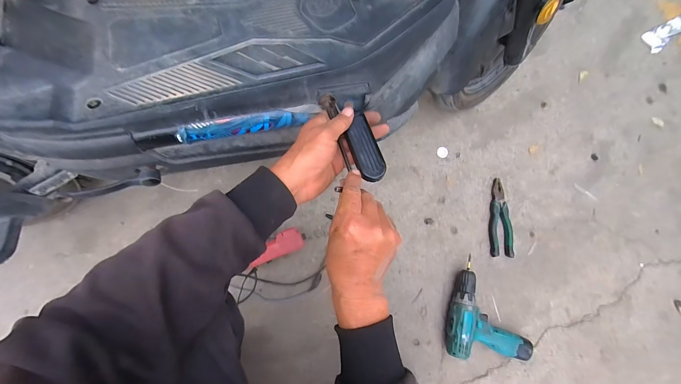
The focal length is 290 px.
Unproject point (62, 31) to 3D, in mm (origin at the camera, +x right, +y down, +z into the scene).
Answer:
(-339, -196, 353)

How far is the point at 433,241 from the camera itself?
69.8 cm

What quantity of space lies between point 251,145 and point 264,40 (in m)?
0.144

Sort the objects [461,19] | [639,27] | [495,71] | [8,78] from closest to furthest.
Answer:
[8,78]
[461,19]
[495,71]
[639,27]

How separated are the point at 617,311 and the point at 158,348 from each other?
965mm

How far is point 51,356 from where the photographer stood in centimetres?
18.5

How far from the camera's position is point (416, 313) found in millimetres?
670

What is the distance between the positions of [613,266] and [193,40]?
3.287ft

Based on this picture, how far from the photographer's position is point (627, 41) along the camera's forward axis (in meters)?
0.808

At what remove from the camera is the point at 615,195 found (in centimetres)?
75.8

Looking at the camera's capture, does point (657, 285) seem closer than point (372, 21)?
No

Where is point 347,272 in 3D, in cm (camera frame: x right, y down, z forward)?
(0.7, 8.5, 30.4)

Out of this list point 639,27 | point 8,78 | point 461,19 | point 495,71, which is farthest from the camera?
point 639,27

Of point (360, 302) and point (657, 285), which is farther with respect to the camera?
point (657, 285)

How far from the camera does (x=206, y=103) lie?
34.9 centimetres

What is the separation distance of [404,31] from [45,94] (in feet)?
1.385

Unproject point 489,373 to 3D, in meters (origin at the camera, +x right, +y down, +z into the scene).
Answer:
(0.341, 0.414, 0.660)

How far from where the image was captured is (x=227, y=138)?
41.2 cm

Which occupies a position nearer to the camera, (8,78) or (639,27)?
(8,78)

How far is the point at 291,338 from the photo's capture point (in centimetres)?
62.7

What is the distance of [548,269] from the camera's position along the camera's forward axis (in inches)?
27.79

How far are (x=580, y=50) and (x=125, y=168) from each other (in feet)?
3.587

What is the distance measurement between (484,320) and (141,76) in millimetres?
768
